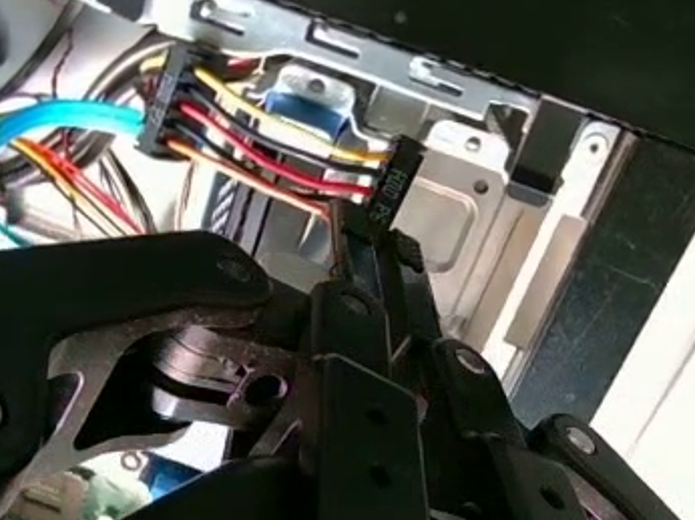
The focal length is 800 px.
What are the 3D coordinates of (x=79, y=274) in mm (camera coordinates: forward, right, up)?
(93, -32, -2)

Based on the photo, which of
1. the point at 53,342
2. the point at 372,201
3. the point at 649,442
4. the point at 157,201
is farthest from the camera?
the point at 649,442

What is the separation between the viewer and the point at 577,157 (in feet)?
0.552

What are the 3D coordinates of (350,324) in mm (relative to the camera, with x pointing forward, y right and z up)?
(114, 0, -9)

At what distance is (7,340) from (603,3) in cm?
12.4

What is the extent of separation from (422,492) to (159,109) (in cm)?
10.8

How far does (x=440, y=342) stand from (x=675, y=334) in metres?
0.266

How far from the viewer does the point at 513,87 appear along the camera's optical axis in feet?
0.539

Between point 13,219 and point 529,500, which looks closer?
point 529,500

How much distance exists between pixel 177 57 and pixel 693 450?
0.320 meters

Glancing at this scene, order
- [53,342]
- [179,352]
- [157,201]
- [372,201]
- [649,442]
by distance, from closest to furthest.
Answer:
[53,342] < [179,352] < [372,201] < [157,201] < [649,442]

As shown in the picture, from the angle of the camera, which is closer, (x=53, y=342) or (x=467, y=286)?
(x=53, y=342)

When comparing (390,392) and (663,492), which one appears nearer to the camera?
(390,392)

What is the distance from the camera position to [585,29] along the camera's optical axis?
154 millimetres

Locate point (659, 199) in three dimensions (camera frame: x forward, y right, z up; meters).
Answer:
(0.162, 0.062, 0.012)

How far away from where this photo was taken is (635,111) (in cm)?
15.7

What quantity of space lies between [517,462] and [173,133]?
0.104 m

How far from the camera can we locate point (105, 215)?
0.302 metres

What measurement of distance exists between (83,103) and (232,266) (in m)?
0.136

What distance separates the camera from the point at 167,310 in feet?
0.319

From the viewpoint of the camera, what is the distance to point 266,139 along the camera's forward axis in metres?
0.177

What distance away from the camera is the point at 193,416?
11.1 centimetres

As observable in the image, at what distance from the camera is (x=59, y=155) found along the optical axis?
29.1 centimetres
